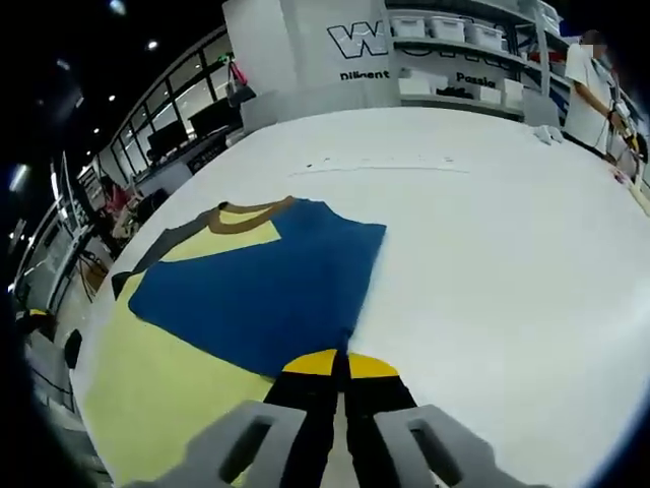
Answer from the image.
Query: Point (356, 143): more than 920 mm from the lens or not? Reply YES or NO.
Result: NO.
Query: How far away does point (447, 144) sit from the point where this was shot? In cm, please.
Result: It's about 33.3 cm away.
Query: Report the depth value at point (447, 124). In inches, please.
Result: About 17.4 in from the camera.
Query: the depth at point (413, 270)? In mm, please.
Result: That's 162 mm.
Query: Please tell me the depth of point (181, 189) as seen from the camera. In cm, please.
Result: Roughly 49.1 cm from the viewpoint.
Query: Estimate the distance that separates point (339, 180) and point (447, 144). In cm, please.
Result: Close to 23.9 cm.
